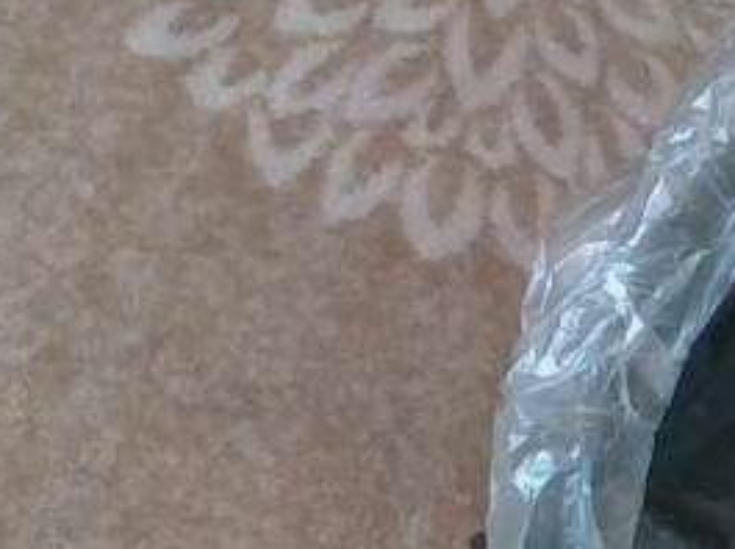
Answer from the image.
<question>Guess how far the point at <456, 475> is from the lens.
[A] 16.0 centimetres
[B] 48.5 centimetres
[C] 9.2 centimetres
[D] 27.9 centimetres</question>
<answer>B</answer>
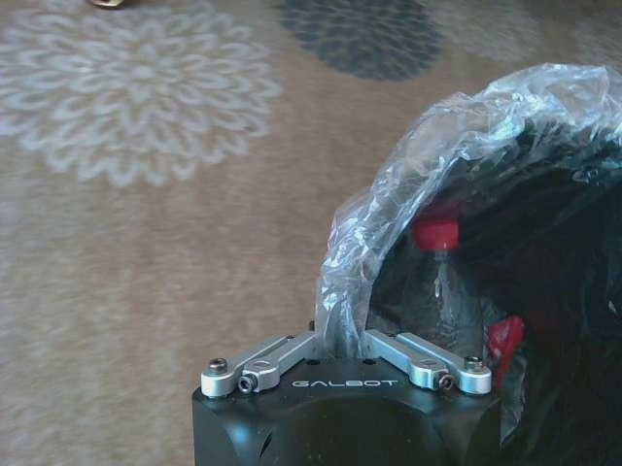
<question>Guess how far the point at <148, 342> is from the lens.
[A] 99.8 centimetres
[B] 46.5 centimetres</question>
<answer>B</answer>
